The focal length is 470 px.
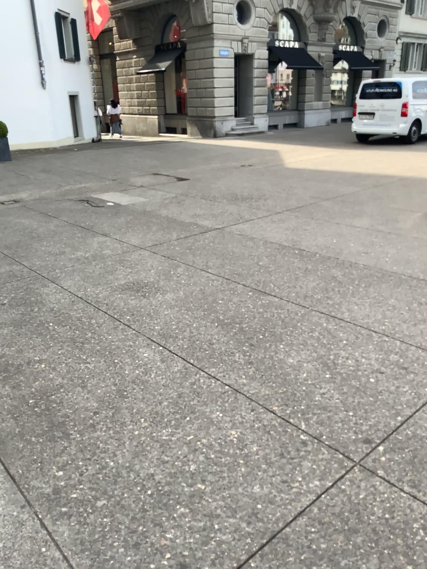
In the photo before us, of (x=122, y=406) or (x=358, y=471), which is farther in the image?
(x=122, y=406)

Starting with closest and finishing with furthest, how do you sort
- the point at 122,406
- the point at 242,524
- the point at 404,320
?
the point at 242,524
the point at 122,406
the point at 404,320

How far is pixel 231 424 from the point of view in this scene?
2.24m

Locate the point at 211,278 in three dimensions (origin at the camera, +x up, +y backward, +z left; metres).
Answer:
(0.00, -4.03, 0.01)

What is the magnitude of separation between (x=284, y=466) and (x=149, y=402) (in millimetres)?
793

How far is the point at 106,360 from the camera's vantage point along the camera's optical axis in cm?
283

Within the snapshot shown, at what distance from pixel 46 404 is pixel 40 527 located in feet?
2.55

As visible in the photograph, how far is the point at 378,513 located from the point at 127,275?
2.91 m

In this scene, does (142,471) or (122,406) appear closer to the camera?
(142,471)

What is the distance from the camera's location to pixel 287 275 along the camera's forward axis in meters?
4.03

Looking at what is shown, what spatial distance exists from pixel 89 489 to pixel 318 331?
1.75 meters

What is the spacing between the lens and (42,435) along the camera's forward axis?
7.25 ft

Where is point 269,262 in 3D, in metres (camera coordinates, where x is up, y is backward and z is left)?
(0.15, -4.36, -0.52)

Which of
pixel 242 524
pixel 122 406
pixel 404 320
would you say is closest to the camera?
pixel 242 524

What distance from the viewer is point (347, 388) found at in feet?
8.11

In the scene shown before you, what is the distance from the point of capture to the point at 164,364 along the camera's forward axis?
9.07ft

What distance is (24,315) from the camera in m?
3.46

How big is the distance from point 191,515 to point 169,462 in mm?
296

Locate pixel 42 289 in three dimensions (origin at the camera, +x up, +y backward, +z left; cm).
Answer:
(-9, -394, 143)

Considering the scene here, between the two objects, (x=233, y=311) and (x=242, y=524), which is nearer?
(x=242, y=524)

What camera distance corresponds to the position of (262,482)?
74.7 inches

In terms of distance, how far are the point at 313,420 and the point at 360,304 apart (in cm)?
141

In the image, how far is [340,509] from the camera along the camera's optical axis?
1.76 m
